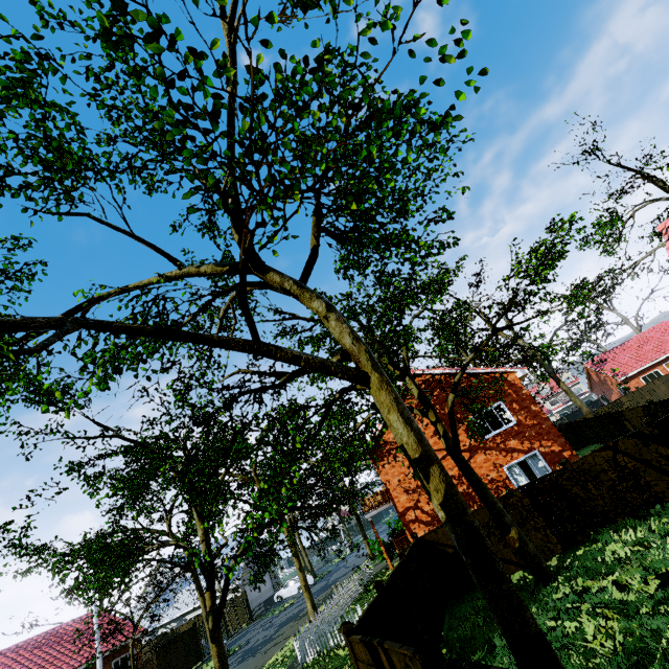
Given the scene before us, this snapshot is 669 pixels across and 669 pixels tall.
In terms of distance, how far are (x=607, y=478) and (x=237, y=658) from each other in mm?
25339

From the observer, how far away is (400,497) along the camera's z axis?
19781mm

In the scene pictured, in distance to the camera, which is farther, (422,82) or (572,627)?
(572,627)

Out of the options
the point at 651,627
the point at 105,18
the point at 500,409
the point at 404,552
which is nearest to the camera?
the point at 105,18

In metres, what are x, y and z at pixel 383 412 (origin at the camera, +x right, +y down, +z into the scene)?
(0.86, 1.38, 5.94)

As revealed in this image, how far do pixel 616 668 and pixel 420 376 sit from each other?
15670 millimetres

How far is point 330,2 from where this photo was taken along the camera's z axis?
3.80 meters

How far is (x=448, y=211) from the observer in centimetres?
905

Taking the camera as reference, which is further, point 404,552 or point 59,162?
point 404,552

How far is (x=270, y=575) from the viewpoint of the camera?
40031 millimetres

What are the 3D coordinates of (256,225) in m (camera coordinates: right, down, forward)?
(-1.10, -1.55, 4.74)

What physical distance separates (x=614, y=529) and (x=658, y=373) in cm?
3554

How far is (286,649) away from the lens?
1823 centimetres

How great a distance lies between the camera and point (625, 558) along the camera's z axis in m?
9.38

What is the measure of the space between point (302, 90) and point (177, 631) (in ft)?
158

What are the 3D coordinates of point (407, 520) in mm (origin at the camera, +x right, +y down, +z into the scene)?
(4194, 10712, 19312)

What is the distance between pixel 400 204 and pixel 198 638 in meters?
35.4

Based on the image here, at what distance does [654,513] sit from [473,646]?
289 inches

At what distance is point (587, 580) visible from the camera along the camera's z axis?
9.24 metres

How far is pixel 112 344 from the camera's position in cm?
664

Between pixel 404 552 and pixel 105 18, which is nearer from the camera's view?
pixel 105 18

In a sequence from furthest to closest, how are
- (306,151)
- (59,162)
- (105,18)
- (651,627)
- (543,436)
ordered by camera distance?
(543,436), (651,627), (59,162), (306,151), (105,18)

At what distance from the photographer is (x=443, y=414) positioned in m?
20.2
